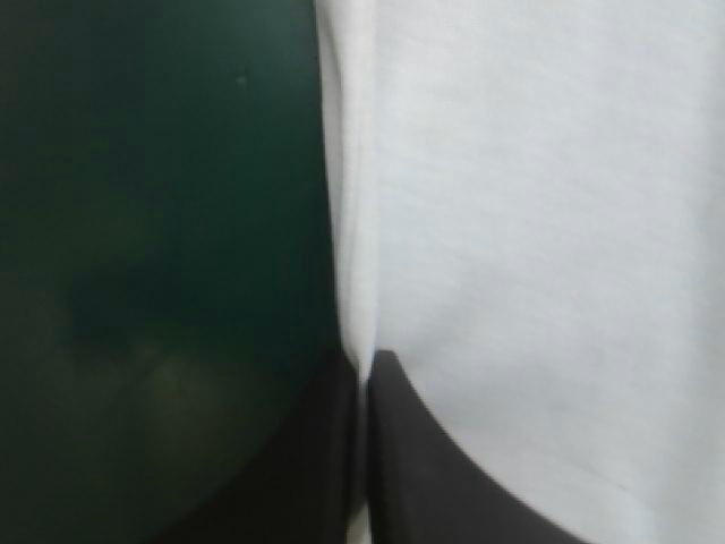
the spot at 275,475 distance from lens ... 7.3 cm
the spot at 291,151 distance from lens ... 11.4 cm
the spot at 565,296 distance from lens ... 12.5 cm
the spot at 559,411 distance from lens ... 12.9 cm
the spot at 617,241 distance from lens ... 12.5 cm
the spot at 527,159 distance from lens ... 12.0 cm
